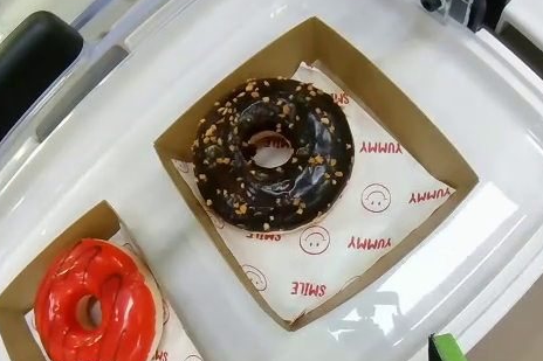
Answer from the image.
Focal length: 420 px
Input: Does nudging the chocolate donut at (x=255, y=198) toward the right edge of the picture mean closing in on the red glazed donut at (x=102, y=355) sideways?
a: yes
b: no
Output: b
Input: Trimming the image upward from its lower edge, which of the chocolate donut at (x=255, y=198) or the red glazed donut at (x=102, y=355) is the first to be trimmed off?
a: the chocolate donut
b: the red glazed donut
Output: b
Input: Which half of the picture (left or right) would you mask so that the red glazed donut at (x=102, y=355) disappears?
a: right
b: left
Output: b
